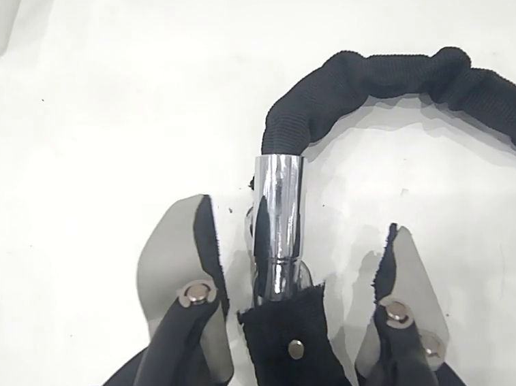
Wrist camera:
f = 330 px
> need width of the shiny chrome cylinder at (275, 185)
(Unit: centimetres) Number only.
1.7
